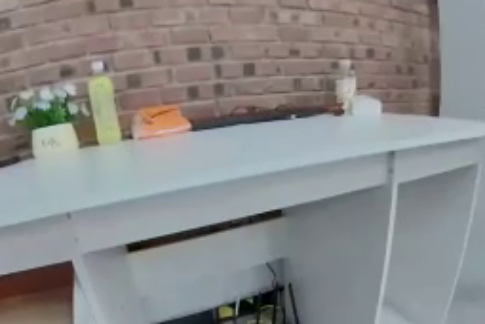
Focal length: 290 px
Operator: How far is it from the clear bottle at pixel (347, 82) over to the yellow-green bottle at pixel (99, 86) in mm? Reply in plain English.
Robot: Straight-line distance, the clear bottle at pixel (347, 82) to the yellow-green bottle at pixel (99, 86): 777 millimeters.
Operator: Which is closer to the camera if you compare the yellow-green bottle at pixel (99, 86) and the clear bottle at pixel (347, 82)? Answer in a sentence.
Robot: Of the yellow-green bottle at pixel (99, 86) and the clear bottle at pixel (347, 82), the lower depth value goes to the yellow-green bottle.
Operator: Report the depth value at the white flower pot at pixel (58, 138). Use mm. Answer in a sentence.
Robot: The white flower pot at pixel (58, 138) lies at roughly 671 millimeters from the camera.
